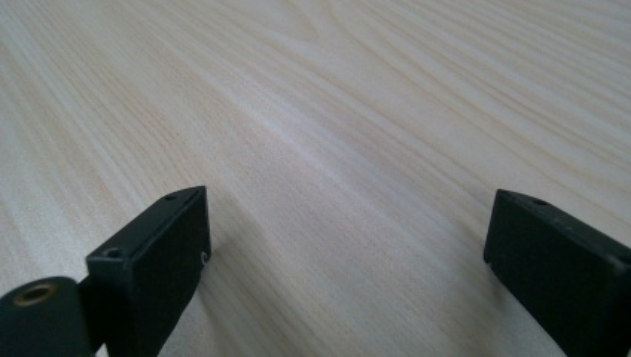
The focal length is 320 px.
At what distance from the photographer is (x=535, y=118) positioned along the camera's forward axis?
0.409ft

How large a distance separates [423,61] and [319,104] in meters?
0.05

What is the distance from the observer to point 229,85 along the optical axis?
0.13 meters

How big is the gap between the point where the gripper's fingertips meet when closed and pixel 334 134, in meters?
0.02

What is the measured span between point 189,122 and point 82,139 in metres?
0.04

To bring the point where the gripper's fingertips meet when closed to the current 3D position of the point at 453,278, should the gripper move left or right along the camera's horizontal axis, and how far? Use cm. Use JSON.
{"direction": "right", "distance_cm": 3.2}

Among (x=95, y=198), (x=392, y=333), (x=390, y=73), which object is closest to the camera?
(x=392, y=333)

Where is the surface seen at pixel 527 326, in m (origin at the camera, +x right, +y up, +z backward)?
(0.059, -0.041, -0.089)

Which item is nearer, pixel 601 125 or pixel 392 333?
pixel 392 333

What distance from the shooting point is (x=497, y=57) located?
141 mm

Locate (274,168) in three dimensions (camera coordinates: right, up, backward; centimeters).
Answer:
(-1.4, 0.3, -11.3)

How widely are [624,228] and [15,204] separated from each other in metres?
0.20

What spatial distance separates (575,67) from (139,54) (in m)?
0.19

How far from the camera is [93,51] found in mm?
144

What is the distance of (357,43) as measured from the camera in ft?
0.47

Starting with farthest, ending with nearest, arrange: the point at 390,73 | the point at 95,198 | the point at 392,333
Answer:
the point at 390,73, the point at 95,198, the point at 392,333

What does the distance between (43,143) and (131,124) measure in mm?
32

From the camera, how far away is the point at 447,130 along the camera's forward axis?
122mm

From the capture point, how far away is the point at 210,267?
0.320 feet

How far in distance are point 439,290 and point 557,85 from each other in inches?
4.07

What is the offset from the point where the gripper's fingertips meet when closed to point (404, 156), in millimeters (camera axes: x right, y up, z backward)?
(23, 14, -3)

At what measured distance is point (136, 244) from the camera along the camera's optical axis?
5.6cm

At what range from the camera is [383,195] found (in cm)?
10.8

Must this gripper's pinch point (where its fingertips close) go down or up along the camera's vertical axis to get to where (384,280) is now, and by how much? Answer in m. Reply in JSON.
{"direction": "down", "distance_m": 0.023}

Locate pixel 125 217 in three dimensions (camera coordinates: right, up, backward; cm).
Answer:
(-6.2, -1.3, -10.5)

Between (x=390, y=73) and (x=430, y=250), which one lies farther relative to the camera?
(x=390, y=73)
